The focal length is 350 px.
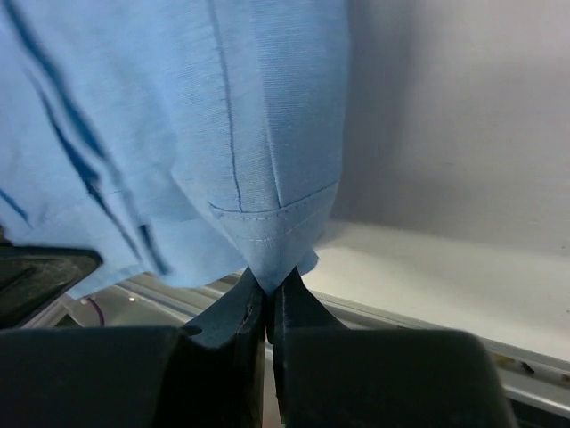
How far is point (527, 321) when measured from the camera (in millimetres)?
143

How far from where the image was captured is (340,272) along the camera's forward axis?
0.184 meters

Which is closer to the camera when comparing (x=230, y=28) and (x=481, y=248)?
(x=230, y=28)

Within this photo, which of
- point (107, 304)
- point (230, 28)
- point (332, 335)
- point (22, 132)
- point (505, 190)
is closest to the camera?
point (332, 335)

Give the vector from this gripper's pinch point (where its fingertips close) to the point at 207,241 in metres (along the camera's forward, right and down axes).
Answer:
(0.039, -0.037, -0.006)

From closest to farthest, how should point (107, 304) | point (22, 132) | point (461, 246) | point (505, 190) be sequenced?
1. point (505, 190)
2. point (461, 246)
3. point (22, 132)
4. point (107, 304)

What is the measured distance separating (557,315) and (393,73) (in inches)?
4.40

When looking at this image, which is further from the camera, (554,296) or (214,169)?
(554,296)

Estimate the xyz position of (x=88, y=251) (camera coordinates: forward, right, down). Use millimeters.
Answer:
(232, -132, 23)

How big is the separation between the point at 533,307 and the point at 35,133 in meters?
0.241

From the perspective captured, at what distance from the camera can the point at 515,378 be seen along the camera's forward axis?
181 mm

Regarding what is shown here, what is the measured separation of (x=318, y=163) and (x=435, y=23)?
0.046 m

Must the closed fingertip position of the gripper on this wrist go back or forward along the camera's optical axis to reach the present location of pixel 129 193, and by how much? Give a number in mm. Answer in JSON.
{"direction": "forward", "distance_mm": 32}

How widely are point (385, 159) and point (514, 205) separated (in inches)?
1.71

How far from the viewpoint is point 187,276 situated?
20.4cm

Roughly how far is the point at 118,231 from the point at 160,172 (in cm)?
7.2

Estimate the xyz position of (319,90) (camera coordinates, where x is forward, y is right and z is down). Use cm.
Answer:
(9.1, 0.8, -3.3)

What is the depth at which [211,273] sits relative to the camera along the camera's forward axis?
0.661ft

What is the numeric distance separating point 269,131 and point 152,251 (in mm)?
144

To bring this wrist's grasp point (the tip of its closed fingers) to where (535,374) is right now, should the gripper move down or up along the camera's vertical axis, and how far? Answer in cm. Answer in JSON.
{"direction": "down", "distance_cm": 5.8}

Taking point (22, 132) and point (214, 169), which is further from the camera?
point (22, 132)

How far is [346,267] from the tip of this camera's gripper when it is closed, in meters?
0.046

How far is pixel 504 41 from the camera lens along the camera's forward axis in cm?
8.4

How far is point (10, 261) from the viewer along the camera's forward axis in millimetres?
215

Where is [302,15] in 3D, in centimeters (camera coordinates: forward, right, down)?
(8.3, 0.4, -4.8)

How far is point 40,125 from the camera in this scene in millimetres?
172

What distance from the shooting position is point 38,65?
0.484 ft
